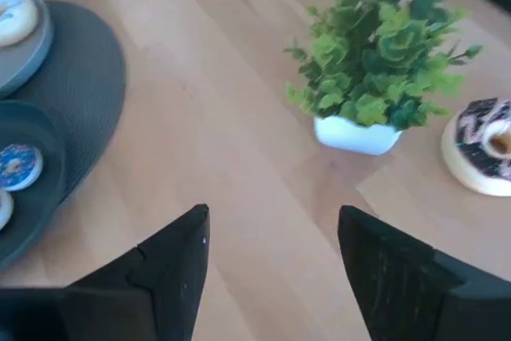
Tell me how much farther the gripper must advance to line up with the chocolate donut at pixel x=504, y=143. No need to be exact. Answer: Estimated 16 cm.
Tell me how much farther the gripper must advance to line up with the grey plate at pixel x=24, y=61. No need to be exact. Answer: Estimated 33 cm.
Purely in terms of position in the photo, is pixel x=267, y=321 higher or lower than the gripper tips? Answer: Pixel x=267, y=321 is lower in the photo.
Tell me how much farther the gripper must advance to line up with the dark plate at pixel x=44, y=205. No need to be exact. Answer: Estimated 19 cm.
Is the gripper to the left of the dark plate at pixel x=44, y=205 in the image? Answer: nope
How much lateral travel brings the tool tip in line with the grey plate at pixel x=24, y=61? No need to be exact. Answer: Close to 29 cm to the left.
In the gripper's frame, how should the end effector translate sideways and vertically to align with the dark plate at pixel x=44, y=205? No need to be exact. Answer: The gripper should go 21 cm to the left and 9 cm down.
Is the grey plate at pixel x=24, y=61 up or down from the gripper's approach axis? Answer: In the gripper frame, pointing straight at the grey plate at pixel x=24, y=61 requires the gripper to move up.
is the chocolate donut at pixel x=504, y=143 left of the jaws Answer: nope
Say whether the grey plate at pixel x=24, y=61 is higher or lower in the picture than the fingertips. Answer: In the picture, the grey plate at pixel x=24, y=61 appears higher than the fingertips.
